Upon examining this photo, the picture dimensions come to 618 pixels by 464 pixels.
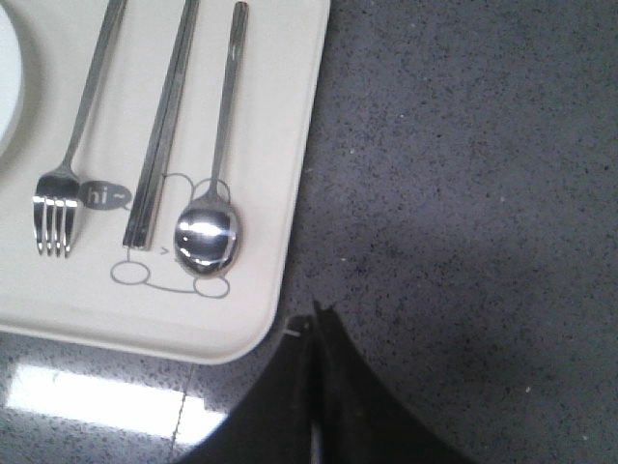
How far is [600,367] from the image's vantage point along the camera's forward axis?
27.4 centimetres

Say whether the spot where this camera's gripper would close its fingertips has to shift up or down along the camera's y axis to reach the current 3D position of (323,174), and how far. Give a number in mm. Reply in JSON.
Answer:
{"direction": "up", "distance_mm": 61}

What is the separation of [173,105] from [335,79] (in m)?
0.106

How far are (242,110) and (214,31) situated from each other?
60 mm

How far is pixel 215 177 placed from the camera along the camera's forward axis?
11.40 inches

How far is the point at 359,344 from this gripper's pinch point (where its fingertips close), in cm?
16.2

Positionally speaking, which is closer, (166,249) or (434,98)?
(166,249)

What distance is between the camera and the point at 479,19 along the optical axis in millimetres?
330

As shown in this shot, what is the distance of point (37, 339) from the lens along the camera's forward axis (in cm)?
26.5

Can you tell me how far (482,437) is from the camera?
0.858ft

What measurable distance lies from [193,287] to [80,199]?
0.284 ft

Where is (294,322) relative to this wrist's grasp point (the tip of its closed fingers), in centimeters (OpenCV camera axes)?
(-1.0, 2.6, 15.5)

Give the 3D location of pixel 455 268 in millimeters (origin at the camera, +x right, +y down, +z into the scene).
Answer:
(89, 28, 285)

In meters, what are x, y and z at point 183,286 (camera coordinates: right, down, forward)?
(-0.070, 0.038, 0.274)

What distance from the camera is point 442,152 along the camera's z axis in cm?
30.4

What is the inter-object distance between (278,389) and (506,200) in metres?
0.256

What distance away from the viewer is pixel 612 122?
0.315 m

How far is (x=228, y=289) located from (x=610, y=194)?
24.4 cm

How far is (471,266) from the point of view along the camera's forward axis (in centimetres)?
28.6

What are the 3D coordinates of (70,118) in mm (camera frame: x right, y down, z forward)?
(-146, -63, 296)

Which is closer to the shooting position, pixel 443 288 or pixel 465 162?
pixel 443 288

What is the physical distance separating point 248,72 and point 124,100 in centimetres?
8.0

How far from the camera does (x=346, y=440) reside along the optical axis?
6.6 cm

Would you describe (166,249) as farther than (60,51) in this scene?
No

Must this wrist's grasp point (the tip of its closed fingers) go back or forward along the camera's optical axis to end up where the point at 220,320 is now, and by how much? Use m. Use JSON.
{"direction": "forward", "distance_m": 0.152}
